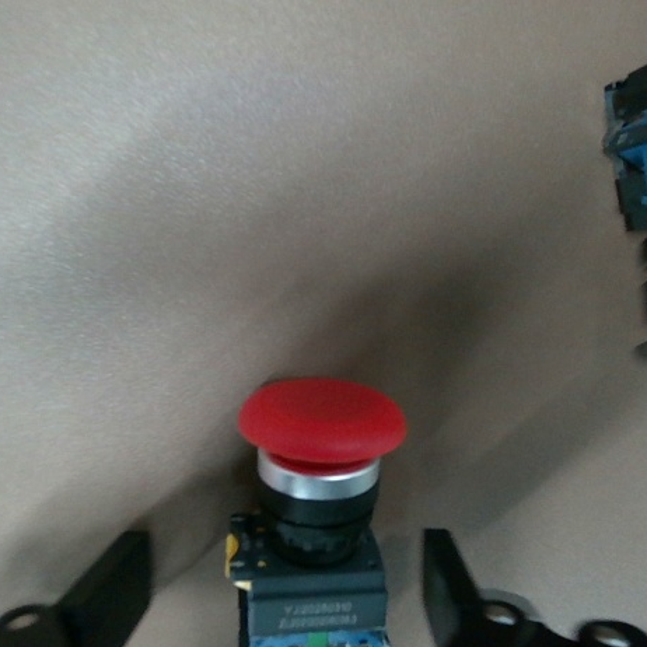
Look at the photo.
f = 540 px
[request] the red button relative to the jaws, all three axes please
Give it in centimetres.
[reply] 1.0cm to the right, 4.7cm up, 3.7cm back
